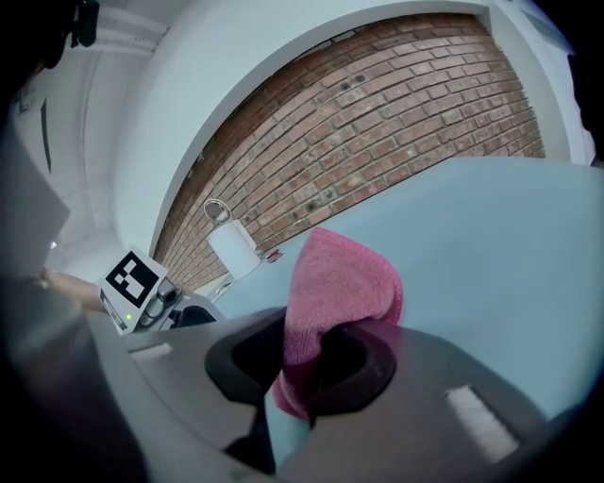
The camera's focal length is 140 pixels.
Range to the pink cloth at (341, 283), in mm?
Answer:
Roughly 91 millimetres from the viewpoint.
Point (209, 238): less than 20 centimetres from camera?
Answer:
No
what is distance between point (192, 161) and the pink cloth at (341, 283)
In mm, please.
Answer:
943 millimetres
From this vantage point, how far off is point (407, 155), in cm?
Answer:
42 centimetres.
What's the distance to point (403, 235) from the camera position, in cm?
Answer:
That's 20 centimetres.
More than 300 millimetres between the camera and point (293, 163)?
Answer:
Yes
